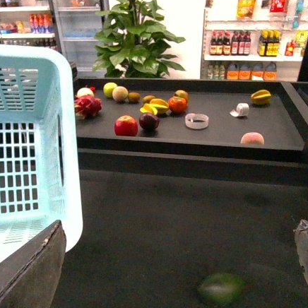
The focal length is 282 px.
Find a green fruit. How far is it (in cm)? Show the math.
Location: (222, 289)
Edge pixels: (199, 286), (241, 293)
Span in the image = √((241 − 199)² + (293 − 286)²) = 43 px
Real span ≈ 7.9 cm
Depth = focal length × real span / span in the image = 282 × 7.9 / 43 = 51.8 cm
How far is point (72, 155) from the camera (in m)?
0.36
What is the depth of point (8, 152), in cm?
54.7
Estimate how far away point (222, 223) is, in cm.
70.9
